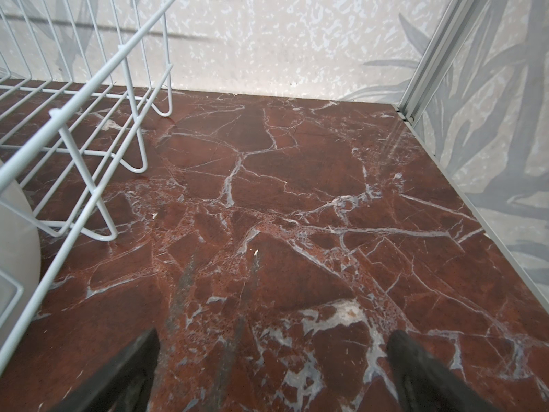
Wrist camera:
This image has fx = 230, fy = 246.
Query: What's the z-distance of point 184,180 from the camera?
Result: 249 millimeters.
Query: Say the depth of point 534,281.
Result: 272 millimeters.
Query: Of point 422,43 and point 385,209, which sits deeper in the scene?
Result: Point 422,43.
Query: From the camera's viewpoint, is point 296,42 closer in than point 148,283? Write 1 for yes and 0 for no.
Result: 0
